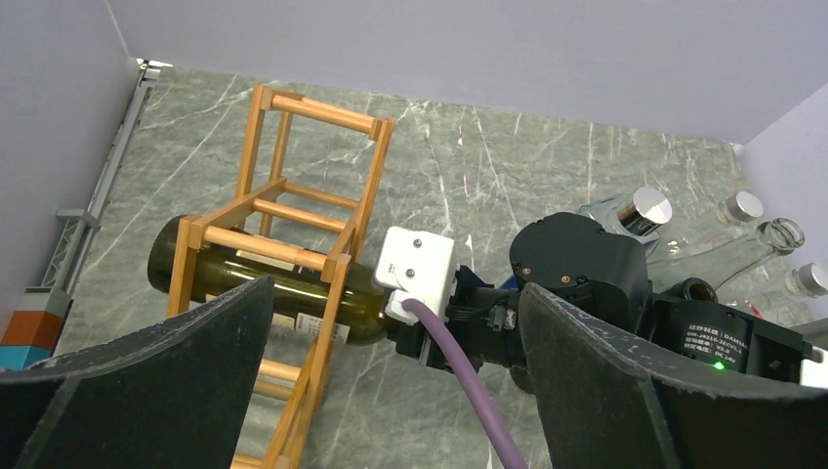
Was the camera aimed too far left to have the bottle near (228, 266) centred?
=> No
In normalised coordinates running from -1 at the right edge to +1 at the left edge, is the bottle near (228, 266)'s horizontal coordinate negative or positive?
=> Positive
